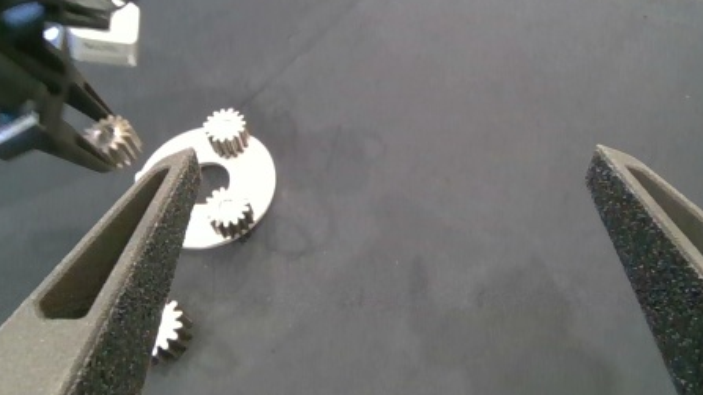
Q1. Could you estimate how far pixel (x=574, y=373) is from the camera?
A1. 41.5cm or so.

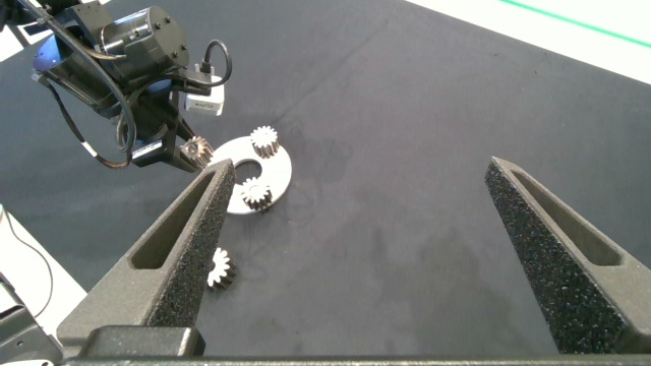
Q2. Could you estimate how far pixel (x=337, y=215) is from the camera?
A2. 47.5cm or so.

